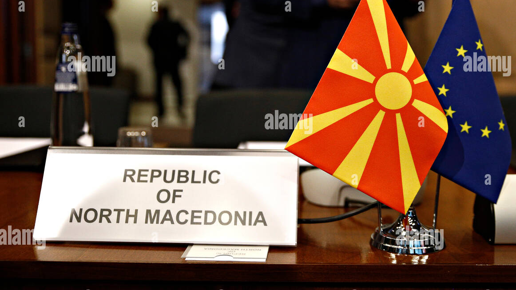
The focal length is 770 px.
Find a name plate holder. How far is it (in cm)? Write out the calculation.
Pixel: (169, 195)
Opposite edges: (40, 195), (296, 197)
Apparent size = √((296 - 40)² + (197 - 195)²) = 256 px
True size ≈ 31.5 cm
Distance = focal length × true size / apparent size = 770 × 31.5 / 256 = 94.7 cm
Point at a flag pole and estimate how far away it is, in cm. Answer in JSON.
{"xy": [438, 188], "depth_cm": 94.7}
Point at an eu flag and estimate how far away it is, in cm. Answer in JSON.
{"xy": [467, 105], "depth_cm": 91.7}
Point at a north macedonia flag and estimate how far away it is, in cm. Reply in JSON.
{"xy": [373, 111], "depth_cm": 88.0}
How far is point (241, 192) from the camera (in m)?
0.939
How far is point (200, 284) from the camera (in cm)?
87.3
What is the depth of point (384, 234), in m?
0.931
